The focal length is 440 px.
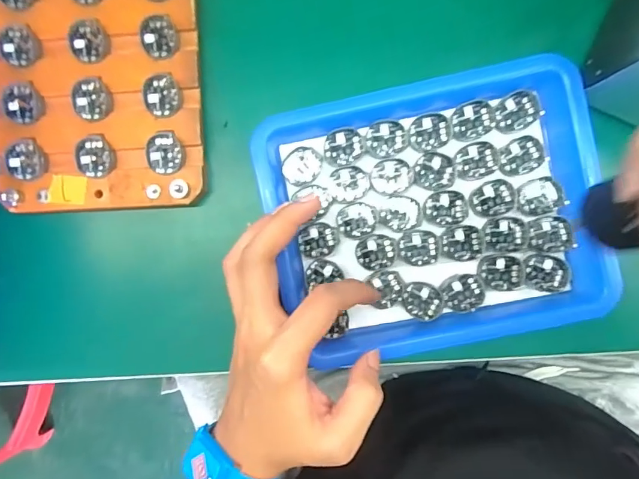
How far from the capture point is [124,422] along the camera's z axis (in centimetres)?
111.1

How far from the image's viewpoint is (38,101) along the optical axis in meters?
0.295

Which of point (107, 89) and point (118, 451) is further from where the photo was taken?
point (118, 451)

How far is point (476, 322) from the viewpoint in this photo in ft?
1.006

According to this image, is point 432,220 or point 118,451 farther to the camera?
point 118,451

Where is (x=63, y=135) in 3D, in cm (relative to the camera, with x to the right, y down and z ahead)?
(-17.9, -7.2, 29.5)

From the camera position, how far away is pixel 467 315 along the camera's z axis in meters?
0.307

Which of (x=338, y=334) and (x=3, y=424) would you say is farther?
(x=3, y=424)

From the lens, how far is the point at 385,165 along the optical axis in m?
0.303

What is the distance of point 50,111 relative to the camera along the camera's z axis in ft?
0.977

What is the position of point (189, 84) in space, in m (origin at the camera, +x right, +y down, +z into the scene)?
(-0.090, -0.108, 0.299)

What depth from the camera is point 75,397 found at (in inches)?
43.17

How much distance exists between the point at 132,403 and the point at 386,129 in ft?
3.559

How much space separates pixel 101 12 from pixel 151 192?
12.9 cm

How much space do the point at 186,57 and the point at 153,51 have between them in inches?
0.85

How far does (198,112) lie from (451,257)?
20.2 centimetres

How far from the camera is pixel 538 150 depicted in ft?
0.991

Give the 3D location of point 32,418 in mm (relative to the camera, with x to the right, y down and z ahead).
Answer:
(-659, 411, 954)

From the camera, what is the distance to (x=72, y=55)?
295mm

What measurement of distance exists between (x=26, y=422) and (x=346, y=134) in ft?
3.452

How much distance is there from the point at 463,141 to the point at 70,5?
287mm
